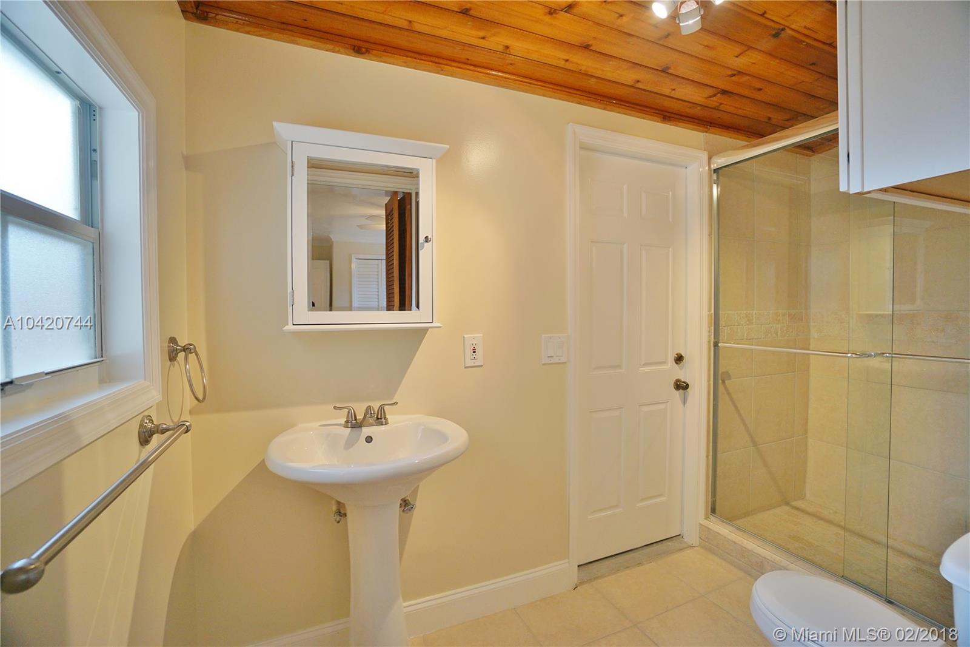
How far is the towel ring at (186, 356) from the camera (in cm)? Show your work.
Endpoints: (168, 338), (206, 398)
Actual span ≈ 20.0 cm
Span in pixels = sqrt((206 - 168)^2 + (398 - 338)^2) = 71 px
Focal length ≈ 400 px
Distance = focal length * actual span / span in pixels = 400 * 20.0 / 71 = 112.7 cm
